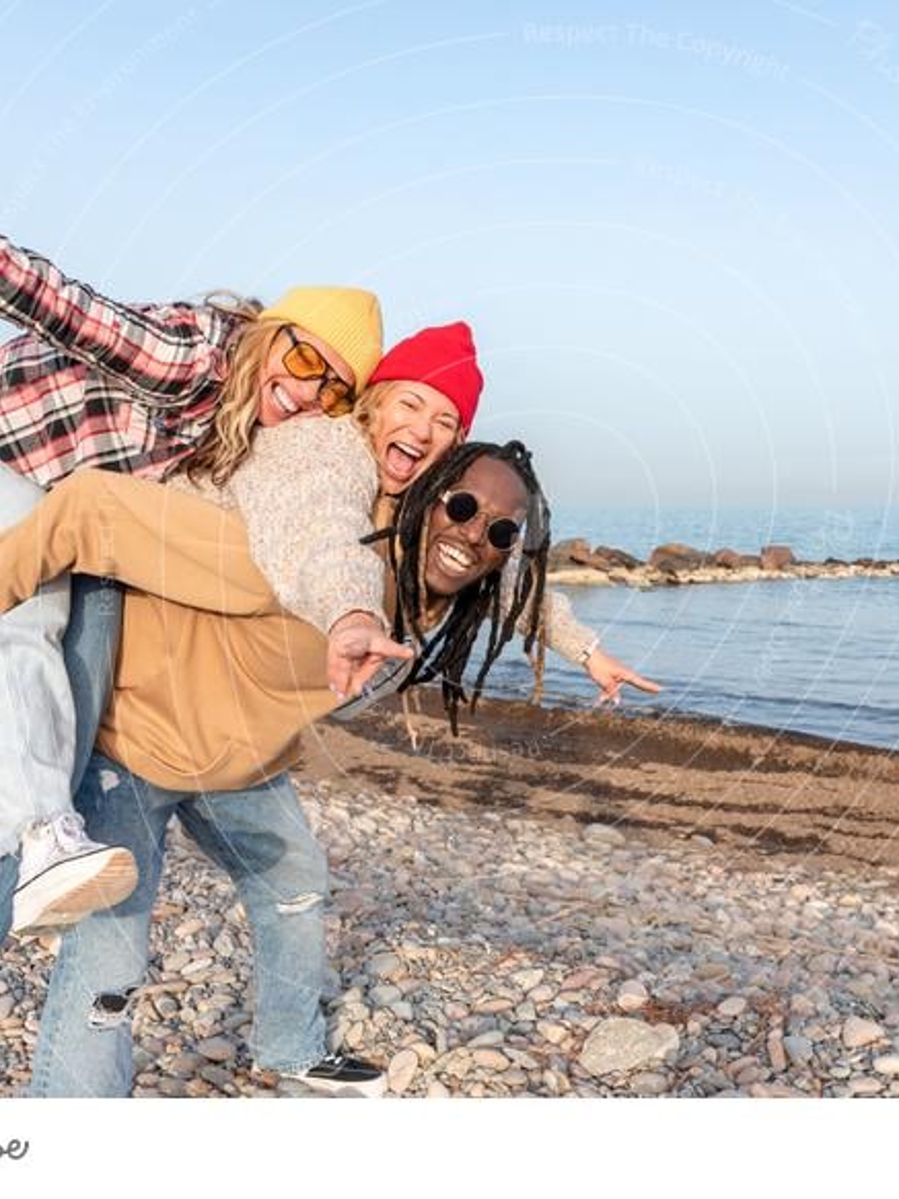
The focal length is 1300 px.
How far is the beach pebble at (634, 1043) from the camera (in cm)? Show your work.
Edge pixels: (576, 1060), (680, 1035)
Actual size: about 38.8 cm
Size in the image = sqrt((680 - 576)^2 + (1060 - 1035)^2) = 107 px
Depth = focal length * actual size / size in the image = 1300 * 38.8 / 107 = 471.4 cm
